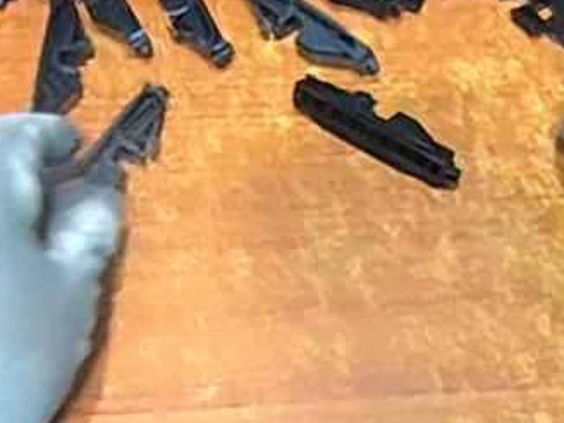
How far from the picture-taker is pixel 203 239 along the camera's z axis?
0.402 metres

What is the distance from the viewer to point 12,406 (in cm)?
29.6

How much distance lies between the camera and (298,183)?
41.7 cm

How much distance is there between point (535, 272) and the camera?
391 mm

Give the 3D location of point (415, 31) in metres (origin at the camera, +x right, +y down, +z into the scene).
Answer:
(0.064, -0.086, 0.461)

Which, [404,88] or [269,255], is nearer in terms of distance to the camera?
[269,255]

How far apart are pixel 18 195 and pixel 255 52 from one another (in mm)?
168

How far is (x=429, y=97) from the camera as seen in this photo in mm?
441

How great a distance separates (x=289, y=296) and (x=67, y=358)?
0.101 meters

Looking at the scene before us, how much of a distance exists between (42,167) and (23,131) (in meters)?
0.015

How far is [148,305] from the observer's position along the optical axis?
1.264ft

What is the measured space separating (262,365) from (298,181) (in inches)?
3.42

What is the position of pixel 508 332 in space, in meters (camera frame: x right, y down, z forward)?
(0.089, 0.048, 0.377)

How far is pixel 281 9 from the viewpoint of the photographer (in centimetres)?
45.0

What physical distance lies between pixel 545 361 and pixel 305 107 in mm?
152

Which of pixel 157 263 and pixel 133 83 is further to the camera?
pixel 133 83

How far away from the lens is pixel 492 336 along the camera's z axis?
37.6 centimetres

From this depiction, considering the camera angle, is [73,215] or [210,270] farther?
[210,270]

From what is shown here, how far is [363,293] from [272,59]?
12.9 cm

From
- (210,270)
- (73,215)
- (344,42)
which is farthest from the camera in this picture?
(344,42)

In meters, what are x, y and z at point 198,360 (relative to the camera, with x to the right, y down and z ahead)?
(-0.032, 0.057, 0.373)

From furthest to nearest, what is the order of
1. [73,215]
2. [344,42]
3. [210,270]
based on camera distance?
[344,42] → [210,270] → [73,215]

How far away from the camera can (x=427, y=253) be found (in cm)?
39.7
